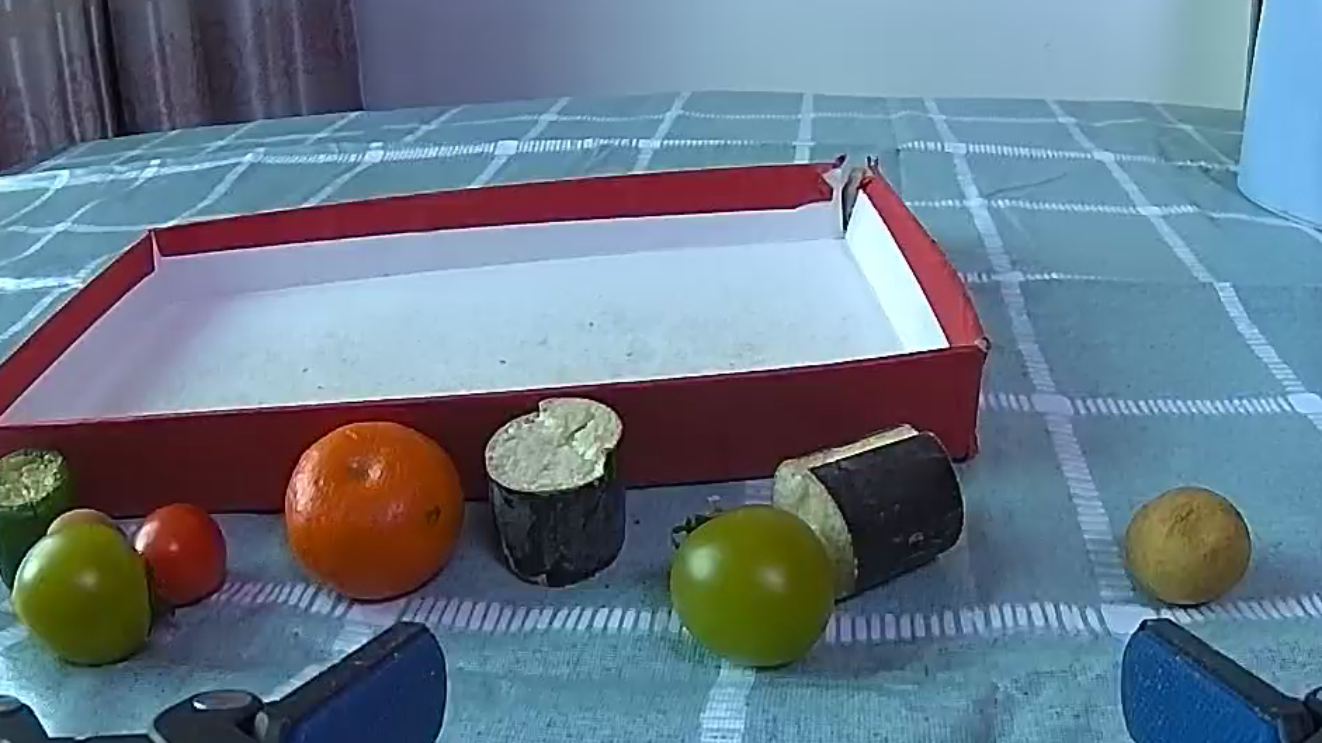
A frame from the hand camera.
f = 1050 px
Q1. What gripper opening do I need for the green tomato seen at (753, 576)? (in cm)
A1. 3.4 cm

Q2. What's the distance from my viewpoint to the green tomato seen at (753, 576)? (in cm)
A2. 21.3 cm

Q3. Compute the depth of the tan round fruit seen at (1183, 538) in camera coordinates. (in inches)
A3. 9.0 in

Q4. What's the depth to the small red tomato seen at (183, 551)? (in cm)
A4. 22.9 cm

